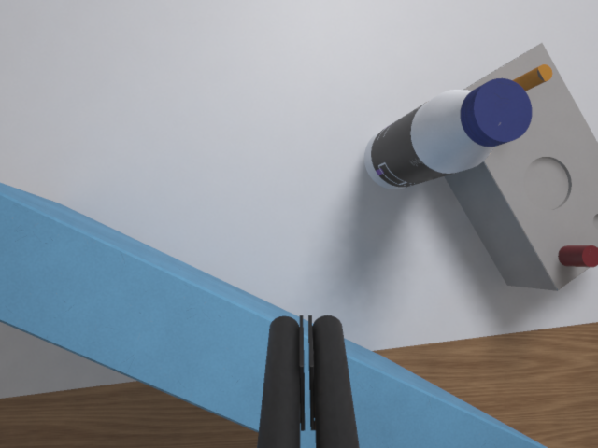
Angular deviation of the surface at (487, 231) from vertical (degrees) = 0°
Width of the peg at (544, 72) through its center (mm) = 10 millimetres
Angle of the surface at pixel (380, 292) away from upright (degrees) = 90°
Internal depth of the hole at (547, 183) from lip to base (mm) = 3 millimetres
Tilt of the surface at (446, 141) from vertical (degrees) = 18°
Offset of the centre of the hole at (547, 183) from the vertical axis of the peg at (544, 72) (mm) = 64 millimetres
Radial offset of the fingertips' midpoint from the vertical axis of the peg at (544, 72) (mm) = 207 millimetres
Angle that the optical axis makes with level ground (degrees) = 78°
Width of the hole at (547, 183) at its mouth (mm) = 35 millimetres
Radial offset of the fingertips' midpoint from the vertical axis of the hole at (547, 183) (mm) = 209 millimetres
